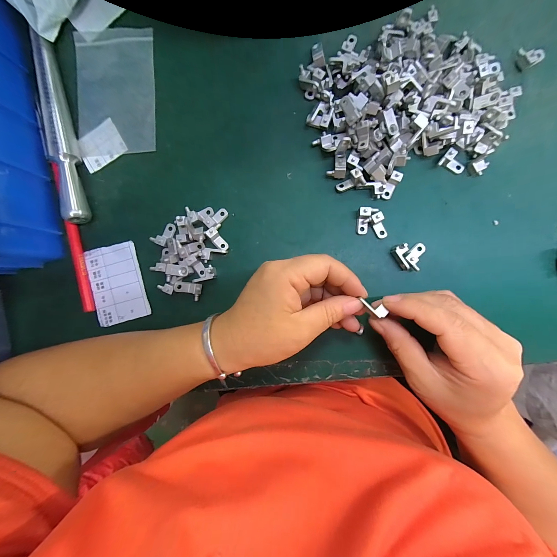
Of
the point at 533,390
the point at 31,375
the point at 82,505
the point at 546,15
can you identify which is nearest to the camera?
the point at 82,505

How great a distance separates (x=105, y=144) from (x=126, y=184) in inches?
1.72

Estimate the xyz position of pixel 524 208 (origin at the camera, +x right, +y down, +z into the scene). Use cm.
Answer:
(22.4, -6.3, 21.8)

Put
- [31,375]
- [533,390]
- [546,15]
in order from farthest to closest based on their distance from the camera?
[533,390] → [546,15] → [31,375]

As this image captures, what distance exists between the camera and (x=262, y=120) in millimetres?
236

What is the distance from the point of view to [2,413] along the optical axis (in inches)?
6.08

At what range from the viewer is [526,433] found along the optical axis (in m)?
0.187

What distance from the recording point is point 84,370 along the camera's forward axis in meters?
0.173

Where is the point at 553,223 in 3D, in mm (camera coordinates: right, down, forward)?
(248, -50, 216)

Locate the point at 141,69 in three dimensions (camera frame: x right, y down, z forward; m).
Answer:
(-0.135, -0.206, 0.236)

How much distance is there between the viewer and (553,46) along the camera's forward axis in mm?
216

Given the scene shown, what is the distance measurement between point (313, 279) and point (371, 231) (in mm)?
97

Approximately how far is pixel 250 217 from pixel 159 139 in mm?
119

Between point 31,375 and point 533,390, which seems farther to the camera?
point 533,390

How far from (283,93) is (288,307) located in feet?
0.691

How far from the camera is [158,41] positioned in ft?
0.771

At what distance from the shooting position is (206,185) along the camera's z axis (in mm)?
235

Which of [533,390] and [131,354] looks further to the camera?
[533,390]

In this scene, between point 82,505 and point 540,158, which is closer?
point 82,505

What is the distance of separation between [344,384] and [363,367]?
7.3cm

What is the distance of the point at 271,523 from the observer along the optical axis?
120 millimetres

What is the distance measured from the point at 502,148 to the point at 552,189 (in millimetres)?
58

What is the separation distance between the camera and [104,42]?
0.785 ft
